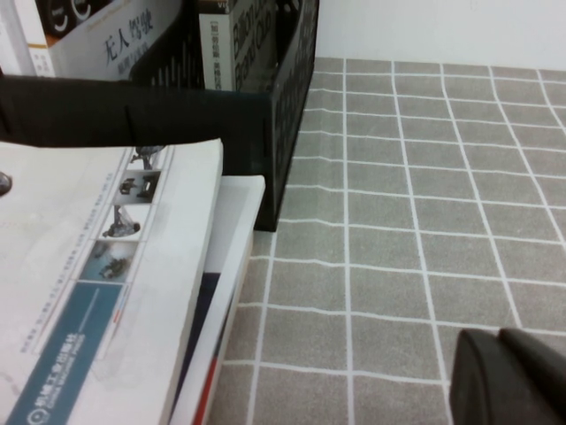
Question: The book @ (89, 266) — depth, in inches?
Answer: About 10.0 inches.

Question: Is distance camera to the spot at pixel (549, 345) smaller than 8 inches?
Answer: Nope.

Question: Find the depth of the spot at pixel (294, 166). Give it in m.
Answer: About 0.430 meters.

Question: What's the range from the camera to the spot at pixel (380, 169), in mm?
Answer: About 433 millimeters.

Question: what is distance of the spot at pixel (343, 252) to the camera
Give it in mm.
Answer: About 356 millimeters.

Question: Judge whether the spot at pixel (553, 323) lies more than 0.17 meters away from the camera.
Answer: Yep.

